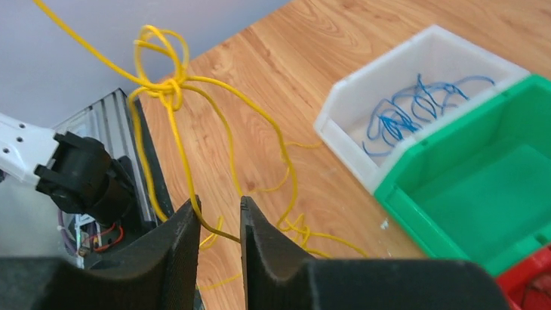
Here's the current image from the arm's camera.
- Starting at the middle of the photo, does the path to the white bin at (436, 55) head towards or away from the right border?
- Towards
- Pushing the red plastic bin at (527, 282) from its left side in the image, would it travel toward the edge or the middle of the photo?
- The edge
